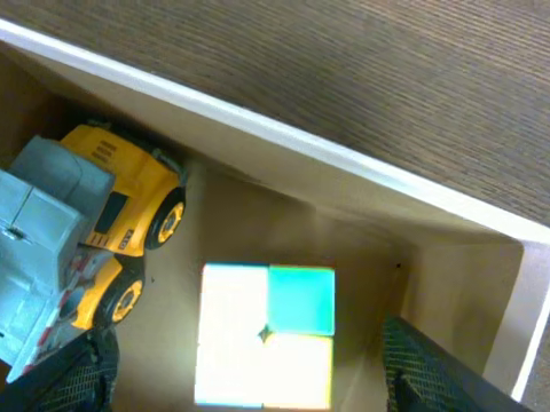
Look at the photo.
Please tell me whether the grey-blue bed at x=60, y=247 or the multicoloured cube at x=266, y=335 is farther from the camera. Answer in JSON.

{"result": "multicoloured cube"}

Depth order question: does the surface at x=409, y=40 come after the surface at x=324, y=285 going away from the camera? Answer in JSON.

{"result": true}

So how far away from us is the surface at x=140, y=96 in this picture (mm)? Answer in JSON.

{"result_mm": 109}

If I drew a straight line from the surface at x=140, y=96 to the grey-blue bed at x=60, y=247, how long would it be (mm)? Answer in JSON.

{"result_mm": 57}

